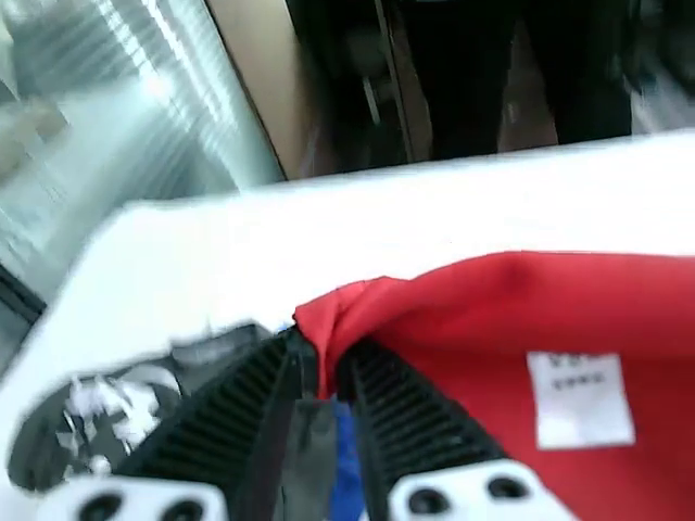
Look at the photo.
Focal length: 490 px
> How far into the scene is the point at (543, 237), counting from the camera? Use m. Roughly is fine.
approximately 0.47 metres
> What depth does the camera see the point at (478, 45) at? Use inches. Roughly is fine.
approximately 37 inches
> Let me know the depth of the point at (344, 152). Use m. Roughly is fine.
approximately 1.84 metres
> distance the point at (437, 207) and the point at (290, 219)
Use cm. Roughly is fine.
approximately 17 centimetres
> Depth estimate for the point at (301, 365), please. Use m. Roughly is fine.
approximately 0.12 metres
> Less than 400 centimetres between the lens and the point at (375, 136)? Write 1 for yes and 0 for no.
1
